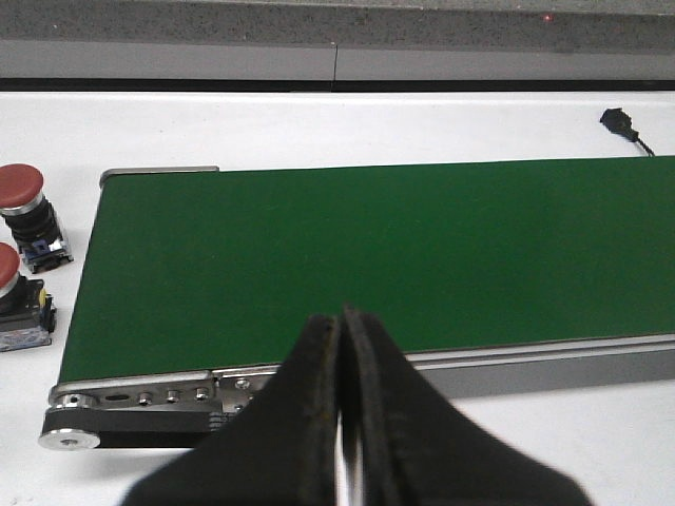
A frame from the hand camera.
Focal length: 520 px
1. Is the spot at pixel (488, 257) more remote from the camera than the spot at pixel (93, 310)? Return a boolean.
True
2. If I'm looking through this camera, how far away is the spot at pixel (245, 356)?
Approx. 28.0 cm
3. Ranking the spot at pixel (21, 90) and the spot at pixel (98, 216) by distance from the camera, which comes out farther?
The spot at pixel (21, 90)
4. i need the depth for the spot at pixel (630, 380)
Approx. 36.5 cm
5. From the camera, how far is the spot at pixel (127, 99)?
Approx. 51.6 cm
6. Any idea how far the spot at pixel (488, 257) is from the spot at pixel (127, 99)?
Approx. 38.5 cm
